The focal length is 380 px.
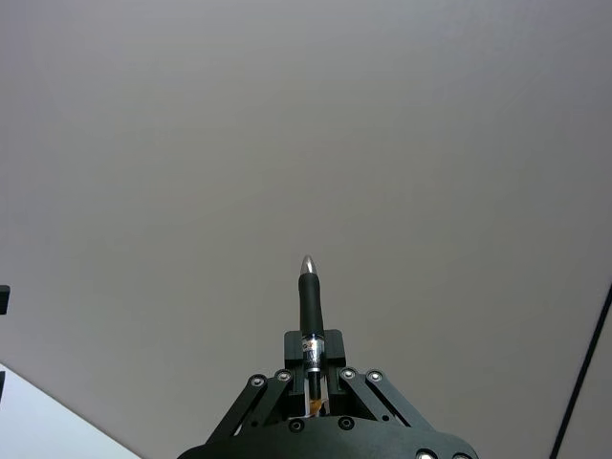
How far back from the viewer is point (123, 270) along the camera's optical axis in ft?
1.363

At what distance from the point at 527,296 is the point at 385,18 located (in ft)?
0.853

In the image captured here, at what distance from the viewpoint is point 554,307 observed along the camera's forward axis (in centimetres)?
27.4

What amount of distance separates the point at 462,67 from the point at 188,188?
279mm

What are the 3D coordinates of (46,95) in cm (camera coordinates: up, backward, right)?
(17.1, -47.3, -32.6)

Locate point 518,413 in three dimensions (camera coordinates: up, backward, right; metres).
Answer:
(-0.137, -0.278, 0.160)

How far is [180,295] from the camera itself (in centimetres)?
38.9

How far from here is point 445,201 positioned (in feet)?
1.002

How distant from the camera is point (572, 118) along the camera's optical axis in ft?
0.909

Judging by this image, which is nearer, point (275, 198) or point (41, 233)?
point (275, 198)

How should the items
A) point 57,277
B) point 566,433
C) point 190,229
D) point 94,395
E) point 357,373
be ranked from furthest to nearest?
point 57,277, point 94,395, point 190,229, point 566,433, point 357,373

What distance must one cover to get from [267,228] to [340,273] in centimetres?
8.3

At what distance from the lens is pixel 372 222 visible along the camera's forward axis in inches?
12.79

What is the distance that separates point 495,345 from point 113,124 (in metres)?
0.447

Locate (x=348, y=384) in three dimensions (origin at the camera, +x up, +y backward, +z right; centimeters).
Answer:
(-5.4, -13.1, 1.6)

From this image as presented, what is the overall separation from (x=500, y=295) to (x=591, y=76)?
175 millimetres

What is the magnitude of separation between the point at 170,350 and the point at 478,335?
294mm

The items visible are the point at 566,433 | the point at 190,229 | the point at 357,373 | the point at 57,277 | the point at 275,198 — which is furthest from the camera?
the point at 57,277

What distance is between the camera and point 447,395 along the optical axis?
0.296m

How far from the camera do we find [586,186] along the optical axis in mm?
271

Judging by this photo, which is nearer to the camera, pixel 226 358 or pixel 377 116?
pixel 377 116

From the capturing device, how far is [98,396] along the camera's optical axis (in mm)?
417

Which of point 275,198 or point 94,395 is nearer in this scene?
point 275,198
